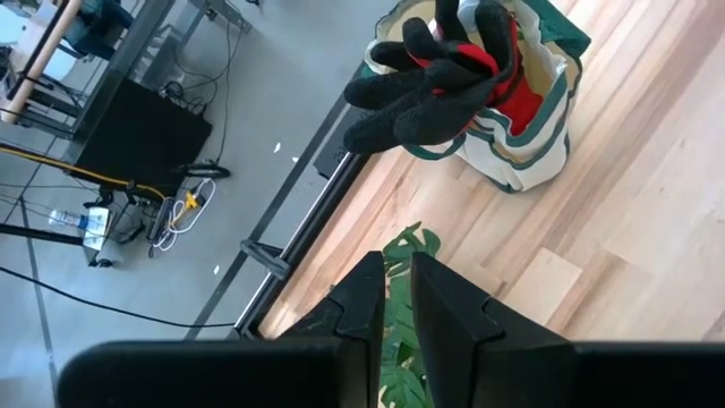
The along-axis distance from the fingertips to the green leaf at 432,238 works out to 208 millimetres.
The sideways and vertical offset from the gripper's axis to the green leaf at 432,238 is 49 millimetres right and 85 millimetres down.
